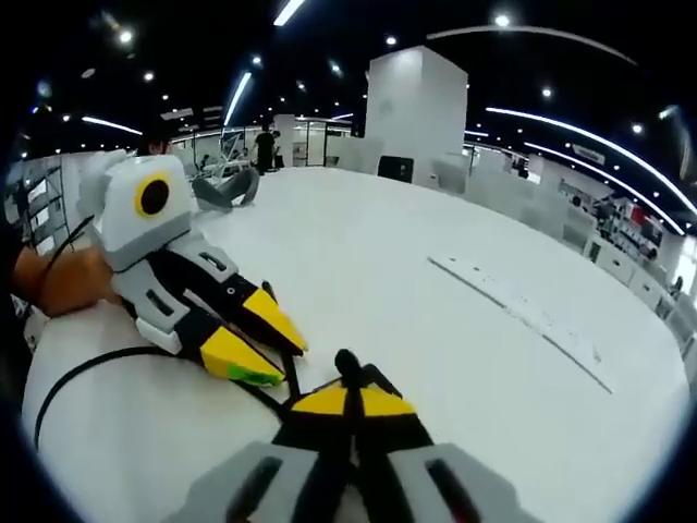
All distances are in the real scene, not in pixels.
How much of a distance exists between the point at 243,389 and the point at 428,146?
292.0 cm

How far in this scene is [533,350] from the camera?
5.96 inches

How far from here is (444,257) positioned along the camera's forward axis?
298 mm

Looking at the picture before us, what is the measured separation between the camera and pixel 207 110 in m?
3.611

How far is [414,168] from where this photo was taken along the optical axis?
2383 mm

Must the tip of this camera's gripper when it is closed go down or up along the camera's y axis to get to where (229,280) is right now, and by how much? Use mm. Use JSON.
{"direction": "up", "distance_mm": 53}

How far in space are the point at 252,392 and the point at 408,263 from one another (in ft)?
0.748

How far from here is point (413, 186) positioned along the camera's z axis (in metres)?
0.977

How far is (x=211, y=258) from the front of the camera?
0.144m

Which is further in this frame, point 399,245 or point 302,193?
point 302,193

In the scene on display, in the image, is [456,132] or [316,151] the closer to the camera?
[456,132]

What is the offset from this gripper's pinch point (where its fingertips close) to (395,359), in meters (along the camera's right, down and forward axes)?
(0.020, 0.002, 0.022)

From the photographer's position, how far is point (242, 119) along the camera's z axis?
4253 millimetres

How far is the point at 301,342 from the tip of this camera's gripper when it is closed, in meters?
0.045

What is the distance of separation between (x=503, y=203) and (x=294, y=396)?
98.1 cm

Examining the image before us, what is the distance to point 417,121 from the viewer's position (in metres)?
2.084

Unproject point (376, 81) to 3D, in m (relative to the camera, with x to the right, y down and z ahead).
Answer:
(0.342, -2.656, 2.256)

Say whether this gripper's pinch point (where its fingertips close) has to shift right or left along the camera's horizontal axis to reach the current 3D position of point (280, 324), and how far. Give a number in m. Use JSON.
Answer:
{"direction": "left", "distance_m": 0.055}

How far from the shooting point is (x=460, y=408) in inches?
4.48

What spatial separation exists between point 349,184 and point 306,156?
5153 mm

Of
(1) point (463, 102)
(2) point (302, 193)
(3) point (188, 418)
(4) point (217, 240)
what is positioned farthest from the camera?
(1) point (463, 102)

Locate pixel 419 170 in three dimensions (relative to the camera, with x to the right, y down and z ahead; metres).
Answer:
(0.815, -1.259, 2.424)

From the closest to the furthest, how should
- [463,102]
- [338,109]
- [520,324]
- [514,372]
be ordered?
[514,372] → [520,324] → [463,102] → [338,109]

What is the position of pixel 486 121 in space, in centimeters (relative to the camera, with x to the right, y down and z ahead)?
(317.1, -364.5, 375.5)

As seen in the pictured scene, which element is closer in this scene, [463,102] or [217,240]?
[217,240]

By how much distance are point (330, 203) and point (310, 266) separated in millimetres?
328

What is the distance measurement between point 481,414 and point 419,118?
2816mm
